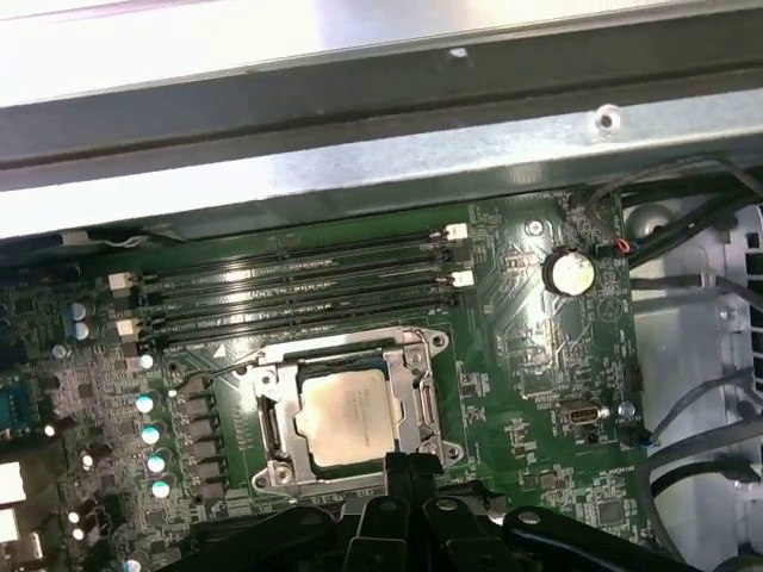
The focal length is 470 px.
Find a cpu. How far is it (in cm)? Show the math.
Position in the image: (347, 412)
Edge pixels: (295, 428), (391, 409)
Size in pixels = sqrt((391 - 295)**2 + (428 - 409)**2) = 98 px
Physical size ~ 4.6 cm
Distance from the camera = focal length * physical size / size in pixels = 470 * 4.6 / 98 = 22.1 cm
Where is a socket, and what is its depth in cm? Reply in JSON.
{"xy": [277, 420], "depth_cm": 22.3}
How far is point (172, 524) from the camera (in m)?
0.231
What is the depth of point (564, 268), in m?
0.222
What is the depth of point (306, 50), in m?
0.242
